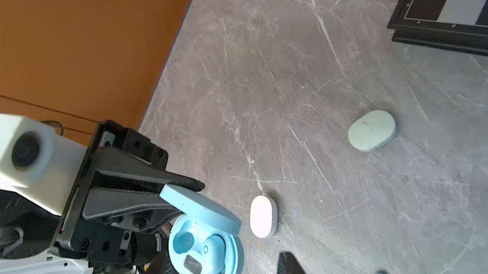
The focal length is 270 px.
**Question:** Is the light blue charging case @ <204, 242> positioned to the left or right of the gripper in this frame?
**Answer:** Left.

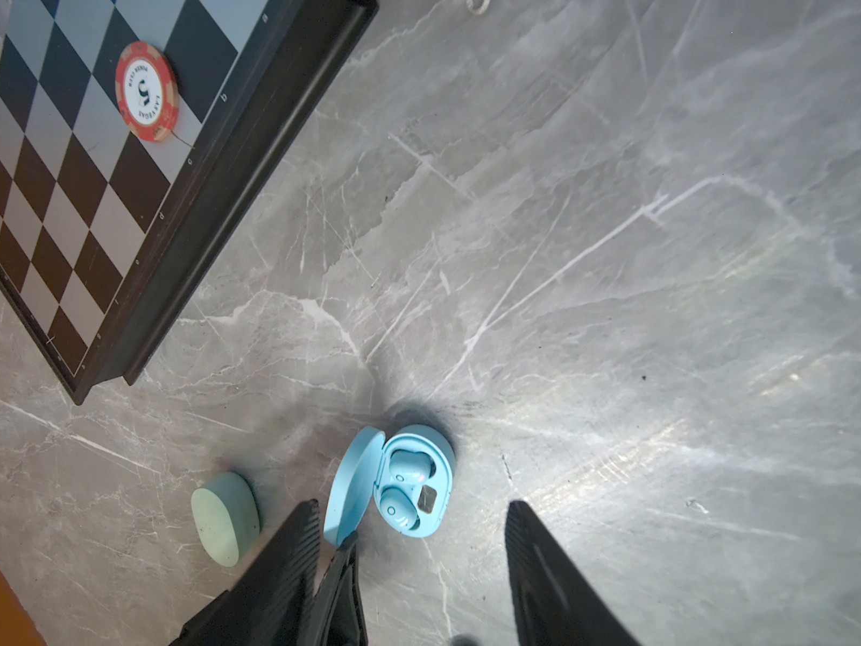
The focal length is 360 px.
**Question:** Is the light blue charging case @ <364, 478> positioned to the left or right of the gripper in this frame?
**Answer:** Left.

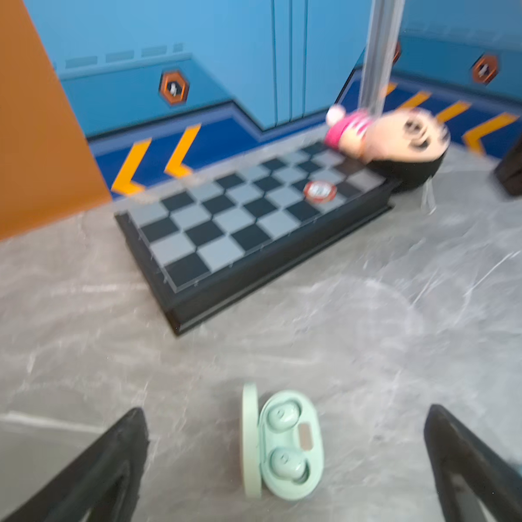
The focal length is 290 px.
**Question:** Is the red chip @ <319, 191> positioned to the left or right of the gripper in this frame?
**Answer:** Right.

